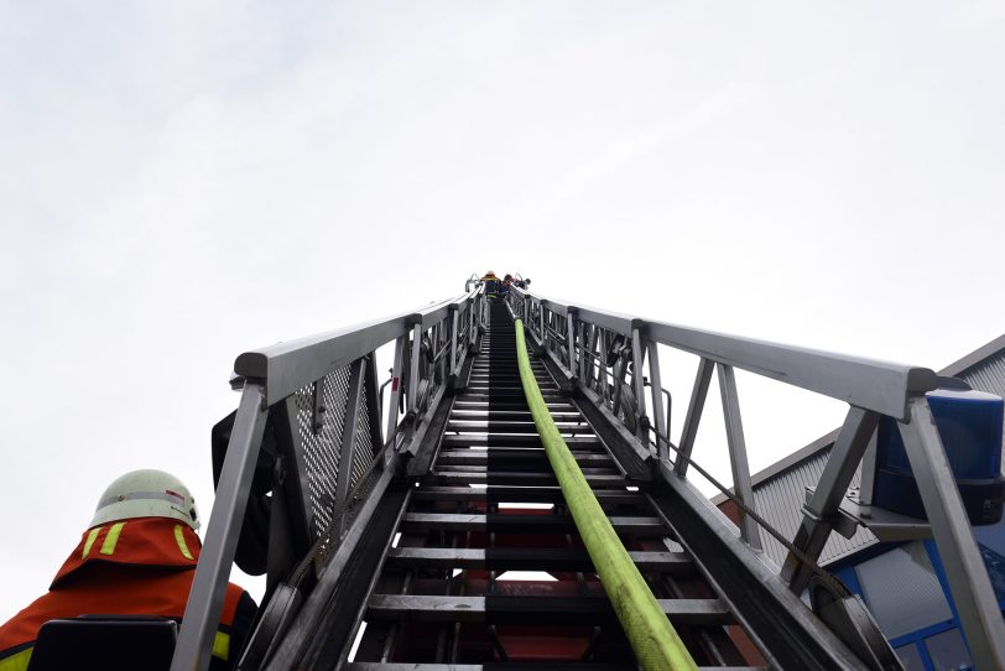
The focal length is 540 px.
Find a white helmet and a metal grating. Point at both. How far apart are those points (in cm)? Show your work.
White helmet: at (146, 499), depth ~ 118.3 cm
Metal grating: at (322, 445), depth ~ 122.3 cm
Difference in the image plane ~ 39.1 cm
Depth difference = 122.3 - 118.3 = 4.0 cm
Total distance = sqrt(difference in the image plane**2 + depth difference**2) = sqrt(39.1**2 + 4.0**2) = 39.3 cm
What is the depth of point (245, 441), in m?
0.839
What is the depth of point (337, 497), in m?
1.281
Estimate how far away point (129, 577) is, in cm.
103.9
